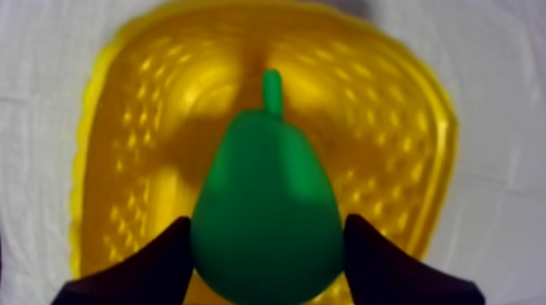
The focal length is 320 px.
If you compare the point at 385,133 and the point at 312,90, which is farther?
the point at 312,90

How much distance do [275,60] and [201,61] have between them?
5.0 centimetres

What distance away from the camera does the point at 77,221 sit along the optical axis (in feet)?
0.377

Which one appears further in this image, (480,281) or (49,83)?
(480,281)

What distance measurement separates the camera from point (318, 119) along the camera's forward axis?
0.232 metres

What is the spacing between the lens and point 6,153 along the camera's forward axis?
200mm

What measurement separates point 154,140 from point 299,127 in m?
0.102

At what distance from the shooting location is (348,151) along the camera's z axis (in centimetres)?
23.0

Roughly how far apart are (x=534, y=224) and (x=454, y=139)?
0.309 meters

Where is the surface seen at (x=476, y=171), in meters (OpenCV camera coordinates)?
(0.201, 0.019, 0.271)

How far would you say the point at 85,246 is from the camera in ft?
0.396

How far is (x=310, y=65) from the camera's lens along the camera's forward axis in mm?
206

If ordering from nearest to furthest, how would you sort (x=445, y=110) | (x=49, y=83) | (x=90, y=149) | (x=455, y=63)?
(x=90, y=149), (x=445, y=110), (x=49, y=83), (x=455, y=63)

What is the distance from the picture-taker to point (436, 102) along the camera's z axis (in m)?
0.151

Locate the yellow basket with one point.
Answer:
[102, 122]

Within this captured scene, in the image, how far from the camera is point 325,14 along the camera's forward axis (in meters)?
0.127

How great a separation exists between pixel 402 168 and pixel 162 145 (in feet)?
0.508

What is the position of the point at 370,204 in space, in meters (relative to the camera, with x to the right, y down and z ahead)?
(0.066, 0.035, 0.209)
